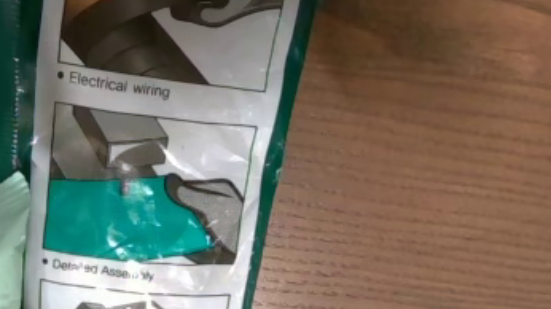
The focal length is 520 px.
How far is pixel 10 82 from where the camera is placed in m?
0.114

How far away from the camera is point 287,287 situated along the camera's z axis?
0.522ft

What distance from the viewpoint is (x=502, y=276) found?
0.567 feet

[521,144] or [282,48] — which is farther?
[521,144]

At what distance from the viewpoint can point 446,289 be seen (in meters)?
0.170

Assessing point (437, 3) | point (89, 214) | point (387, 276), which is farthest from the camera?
point (387, 276)

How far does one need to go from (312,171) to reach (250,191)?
0.073 ft

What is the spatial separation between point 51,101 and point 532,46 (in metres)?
0.130

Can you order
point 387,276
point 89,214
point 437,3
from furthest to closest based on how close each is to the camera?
point 387,276 → point 437,3 → point 89,214

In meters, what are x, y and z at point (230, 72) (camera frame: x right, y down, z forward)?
(-0.011, -0.020, 0.126)

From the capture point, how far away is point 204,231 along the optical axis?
0.134m

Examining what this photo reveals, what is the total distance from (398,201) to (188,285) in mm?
67

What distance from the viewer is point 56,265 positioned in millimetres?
125

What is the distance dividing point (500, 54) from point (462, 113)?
0.019 meters

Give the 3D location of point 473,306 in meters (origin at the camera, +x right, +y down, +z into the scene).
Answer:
(0.064, 0.049, 0.174)

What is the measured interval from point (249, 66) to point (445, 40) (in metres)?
0.057

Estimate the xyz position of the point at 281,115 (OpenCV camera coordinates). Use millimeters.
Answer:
(1, -10, 136)

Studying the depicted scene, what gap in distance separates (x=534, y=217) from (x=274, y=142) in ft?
0.291

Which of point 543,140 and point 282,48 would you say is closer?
point 282,48

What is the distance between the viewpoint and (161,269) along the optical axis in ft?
0.437

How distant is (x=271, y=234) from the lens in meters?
0.153

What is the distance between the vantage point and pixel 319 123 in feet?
0.481
